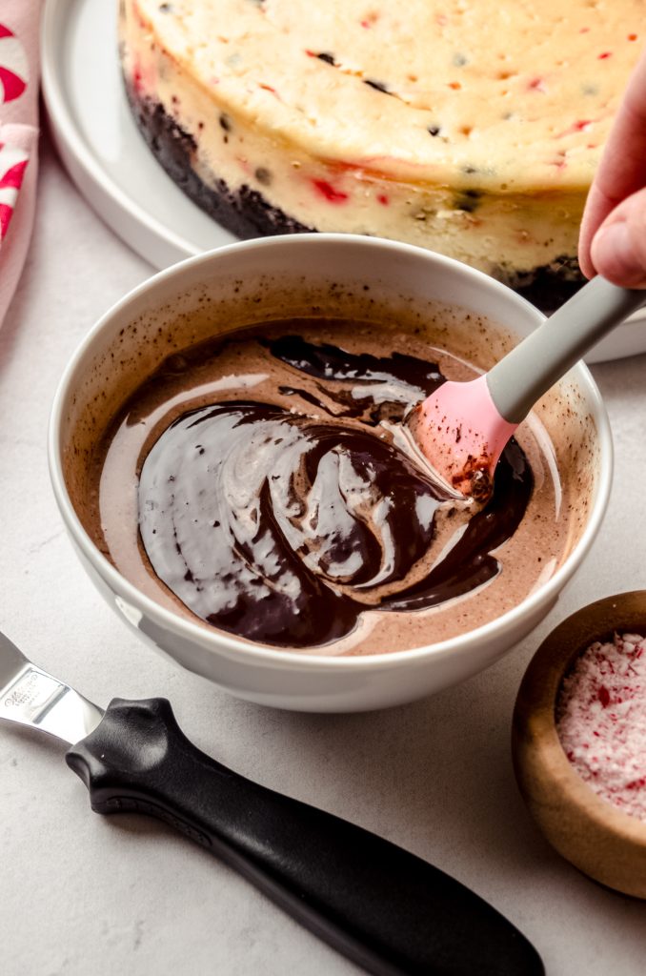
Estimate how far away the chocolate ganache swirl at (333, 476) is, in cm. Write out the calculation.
Edges: (137, 489), (534, 489)
Actual size: about 10.5 cm
Apparent size = 534 - 137 = 397 px
Focal length: about 2260 px
Distance = focal length * actual size / apparent size = 2260 * 10.5 / 397 = 59.8 cm
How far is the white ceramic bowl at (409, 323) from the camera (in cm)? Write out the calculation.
Edges: (49, 471), (612, 471)
Actual size: about 15.0 cm
Apparent size = 612 - 49 = 563 px
Distance = focal length * actual size / apparent size = 2260 * 15.0 / 563 = 60.2 cm
